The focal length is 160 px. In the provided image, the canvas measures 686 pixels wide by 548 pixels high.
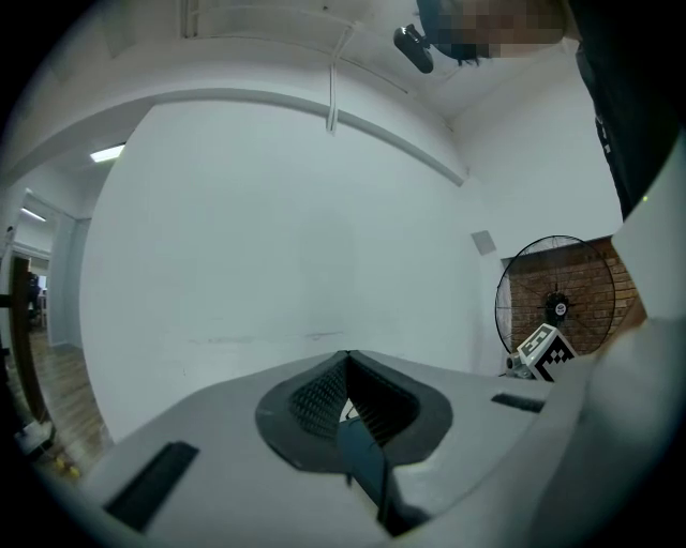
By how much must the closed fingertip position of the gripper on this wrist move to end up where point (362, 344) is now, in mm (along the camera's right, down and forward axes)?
(68, 236, 498)

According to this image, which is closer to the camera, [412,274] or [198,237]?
[198,237]

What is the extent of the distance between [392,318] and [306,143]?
0.900 meters

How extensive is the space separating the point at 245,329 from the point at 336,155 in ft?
2.726

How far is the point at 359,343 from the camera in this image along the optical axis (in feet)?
1.978

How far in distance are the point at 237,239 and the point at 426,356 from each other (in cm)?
100.9

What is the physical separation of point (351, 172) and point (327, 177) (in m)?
0.135

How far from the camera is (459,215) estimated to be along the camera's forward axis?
1.117 meters

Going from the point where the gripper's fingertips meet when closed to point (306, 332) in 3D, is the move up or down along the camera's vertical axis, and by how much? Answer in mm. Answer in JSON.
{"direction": "down", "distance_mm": 156}

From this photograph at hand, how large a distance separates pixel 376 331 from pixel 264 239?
0.560 m

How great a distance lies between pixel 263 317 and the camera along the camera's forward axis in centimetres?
47.9

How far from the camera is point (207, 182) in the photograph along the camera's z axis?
1.450ft

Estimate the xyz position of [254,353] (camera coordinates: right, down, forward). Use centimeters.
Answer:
(-28.6, 26.5, 44.8)

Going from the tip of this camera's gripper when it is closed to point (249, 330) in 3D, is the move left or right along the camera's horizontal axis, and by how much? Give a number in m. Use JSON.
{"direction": "left", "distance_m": 0.308}

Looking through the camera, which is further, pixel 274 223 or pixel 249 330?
pixel 274 223

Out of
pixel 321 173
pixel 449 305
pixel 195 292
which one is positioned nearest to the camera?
pixel 195 292

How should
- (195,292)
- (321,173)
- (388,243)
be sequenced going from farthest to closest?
1. (388,243)
2. (321,173)
3. (195,292)

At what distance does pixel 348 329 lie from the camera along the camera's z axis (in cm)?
59.3

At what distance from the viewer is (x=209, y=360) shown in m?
0.384

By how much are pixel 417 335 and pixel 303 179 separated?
89.3 cm

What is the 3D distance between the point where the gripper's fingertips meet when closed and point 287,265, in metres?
0.476

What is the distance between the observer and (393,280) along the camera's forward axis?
71.6 cm

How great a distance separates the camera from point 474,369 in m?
0.980

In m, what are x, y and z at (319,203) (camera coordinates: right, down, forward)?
(-0.095, -0.273, 0.617)

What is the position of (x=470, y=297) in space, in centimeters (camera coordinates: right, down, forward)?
(93.7, 19.0, 101.5)

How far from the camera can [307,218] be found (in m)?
0.587

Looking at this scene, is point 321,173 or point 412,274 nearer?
point 321,173
